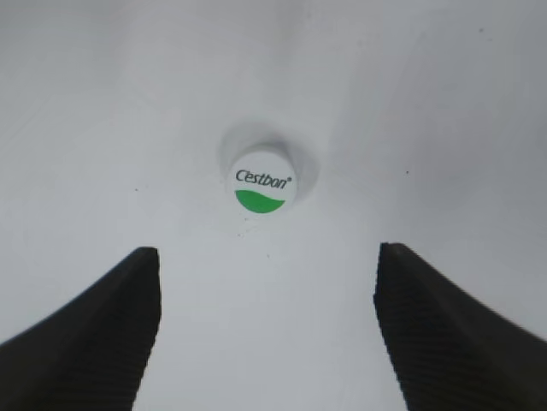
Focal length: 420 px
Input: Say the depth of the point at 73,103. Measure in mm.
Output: 172
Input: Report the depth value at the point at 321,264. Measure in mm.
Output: 196
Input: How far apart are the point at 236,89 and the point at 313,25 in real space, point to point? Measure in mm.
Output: 39
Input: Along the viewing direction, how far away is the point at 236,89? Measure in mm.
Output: 172
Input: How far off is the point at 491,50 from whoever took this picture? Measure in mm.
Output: 169
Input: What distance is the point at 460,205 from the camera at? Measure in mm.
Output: 189
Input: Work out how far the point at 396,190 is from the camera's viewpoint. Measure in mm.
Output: 186
